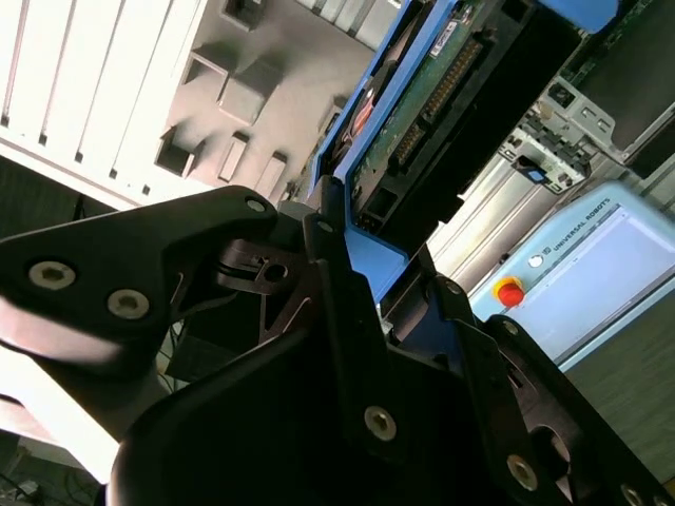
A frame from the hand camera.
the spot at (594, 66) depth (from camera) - 0.409 meters
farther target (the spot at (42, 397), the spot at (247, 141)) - the spot at (247, 141)
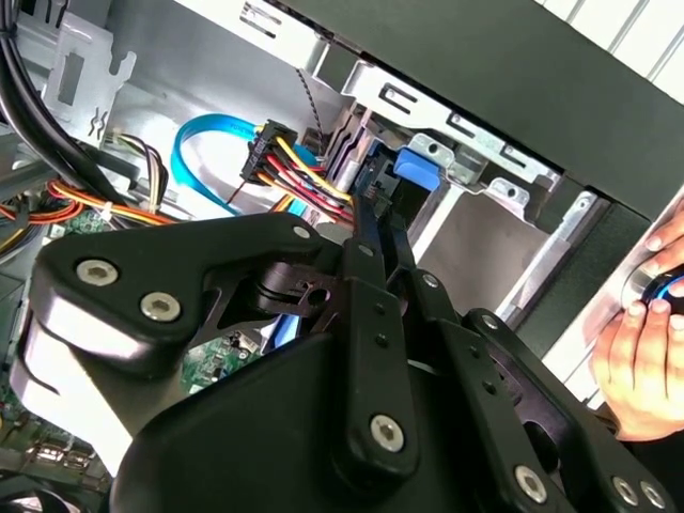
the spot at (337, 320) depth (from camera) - 0.095 meters
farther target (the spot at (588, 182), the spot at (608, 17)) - the spot at (608, 17)
